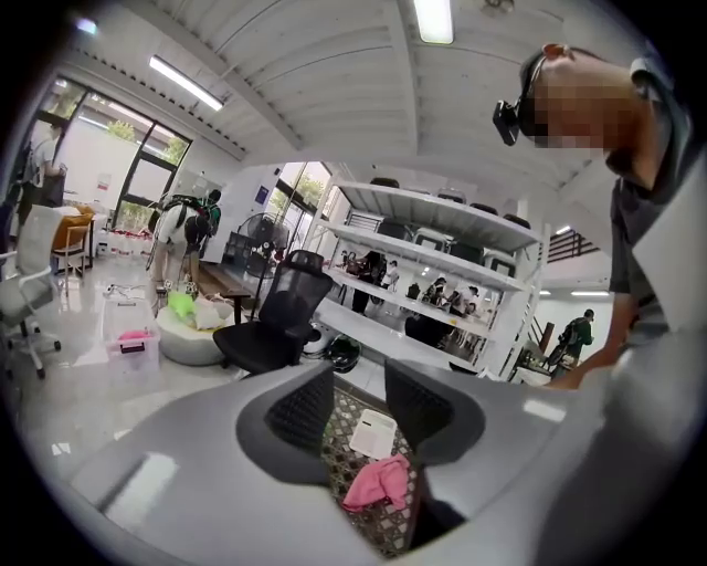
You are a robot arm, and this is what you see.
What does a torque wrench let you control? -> How tightly a fastener is turned
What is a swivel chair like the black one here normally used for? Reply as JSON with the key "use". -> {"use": "sitting on"}
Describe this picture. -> A wide fisheye view from a gripper shows a bright white workshop with a pink cloth between the jaws, chairs, white shelves and several people.
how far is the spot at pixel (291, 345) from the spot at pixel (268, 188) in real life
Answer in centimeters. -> 457 cm.
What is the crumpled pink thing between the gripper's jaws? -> It is a piece of pink cloth.
